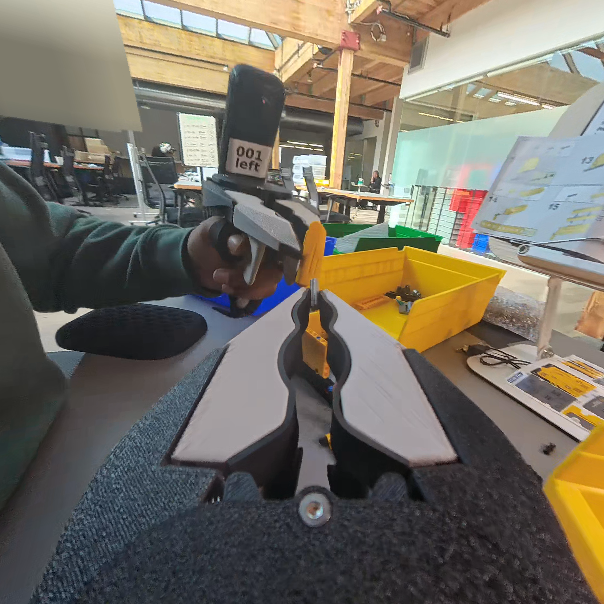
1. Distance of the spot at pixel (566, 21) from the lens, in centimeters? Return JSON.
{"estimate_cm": 307.7}
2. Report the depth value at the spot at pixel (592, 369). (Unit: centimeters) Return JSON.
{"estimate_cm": 39.7}
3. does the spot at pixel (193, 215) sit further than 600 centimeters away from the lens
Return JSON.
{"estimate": false}
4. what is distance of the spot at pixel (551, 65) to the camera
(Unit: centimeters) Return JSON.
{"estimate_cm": 368.7}
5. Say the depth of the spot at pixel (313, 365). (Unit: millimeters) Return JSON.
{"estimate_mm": 318}
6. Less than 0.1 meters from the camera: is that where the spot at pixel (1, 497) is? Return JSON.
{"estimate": false}
